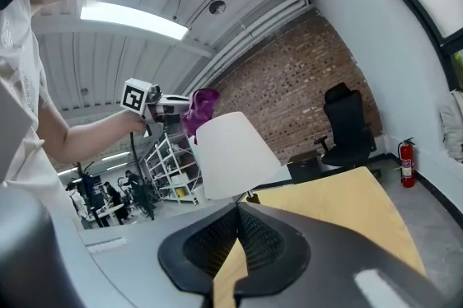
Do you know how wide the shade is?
161 mm
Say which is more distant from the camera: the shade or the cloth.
The cloth
